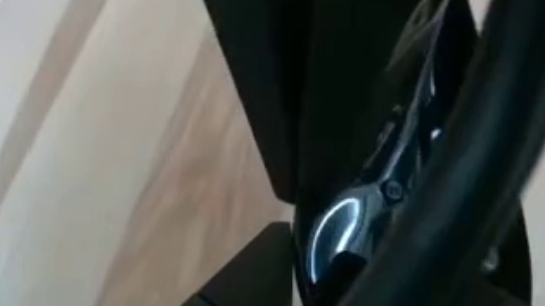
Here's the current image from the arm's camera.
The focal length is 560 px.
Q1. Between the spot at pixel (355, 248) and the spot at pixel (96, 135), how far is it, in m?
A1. 0.125 m

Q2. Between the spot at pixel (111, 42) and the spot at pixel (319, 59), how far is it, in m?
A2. 0.149 m

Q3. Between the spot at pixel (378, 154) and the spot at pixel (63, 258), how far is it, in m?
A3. 0.120 m

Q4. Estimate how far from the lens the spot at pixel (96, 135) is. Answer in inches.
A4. 7.6 in

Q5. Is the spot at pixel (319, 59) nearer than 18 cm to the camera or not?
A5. yes

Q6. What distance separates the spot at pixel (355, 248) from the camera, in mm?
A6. 94 mm

